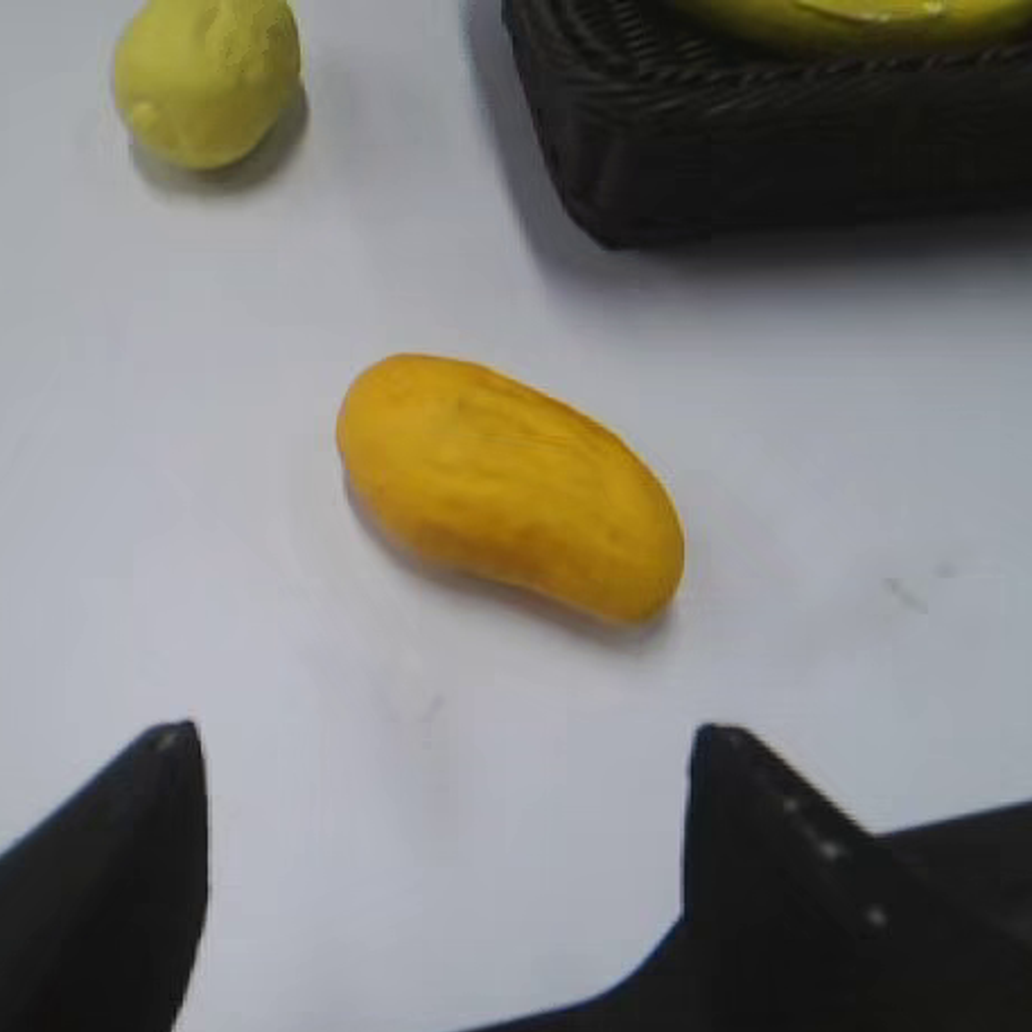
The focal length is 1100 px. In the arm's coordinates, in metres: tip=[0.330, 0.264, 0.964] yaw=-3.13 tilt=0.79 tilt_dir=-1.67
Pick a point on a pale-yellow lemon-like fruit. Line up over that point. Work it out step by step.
Pale-yellow lemon-like fruit: pixel (208, 77)
Spot straight below the gripper: (353, 939)
Error right in the image: about -0.063 m
Error up in the image: about 0.282 m
Image right, in the arm's axes = (cos(yaw), sin(yaw)) = (cos(-3.13), sin(-3.13)) = (-1.000, -0.012)
Image up, in the arm's axes = (-sin(yaw), cos(yaw)) = (0.012, -1.000)
Move = error right * image right + error up * image up = -0.063 * (-1.000, -0.012) + 0.282 * (0.012, -1.000) = (0.066, -0.281) m
Goal = tip + move = (0.330, 0.264) + (0.066, -0.281) = (0.396, -0.017) m
Distance to move = sqrt(0.066^2 + (-0.281)^2) = 0.289 m
Lined up before moving (within 0.02 m)? 0.289 >= 0.02, so no
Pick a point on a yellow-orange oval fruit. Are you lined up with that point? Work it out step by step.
Yellow-orange oval fruit: pixel (511, 484)
Spot straight below the gripper: (353, 939)
Error right in the image: about 0.039 m
Error up in the image: about 0.123 m
Image right, in the arm's axes = (cos(yaw), sin(yaw)) = (cos(-3.13), sin(-3.13)) = (-1.000, -0.012)
Image up, in the arm's axes = (-sin(yaw), cos(yaw)) = (0.012, -1.000)
Move = error right * image right + error up * image up = 0.039 * (-1.000, -0.012) + 0.123 * (0.012, -1.000) = (-0.038, -0.123) m
Goal = tip + move = (0.330, 0.264) + (-0.038, -0.123) = (0.292, 0.141) m
Distance to move = sqrt((-0.038)^2 + (-0.123)^2) = 0.129 m
Lined up (within 0.02 m)? 0.129 >= 0.02, so no
